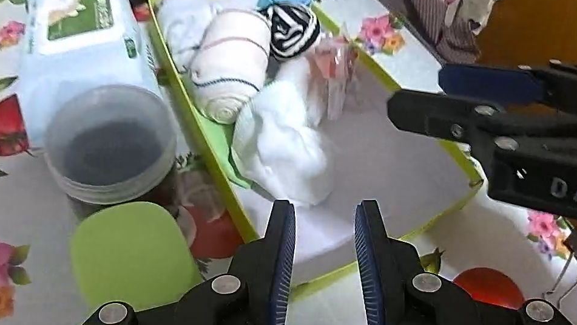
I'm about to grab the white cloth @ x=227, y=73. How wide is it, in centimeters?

4.8 cm

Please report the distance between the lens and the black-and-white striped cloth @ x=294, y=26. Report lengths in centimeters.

28.0 cm

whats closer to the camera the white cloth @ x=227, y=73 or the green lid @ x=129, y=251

the green lid

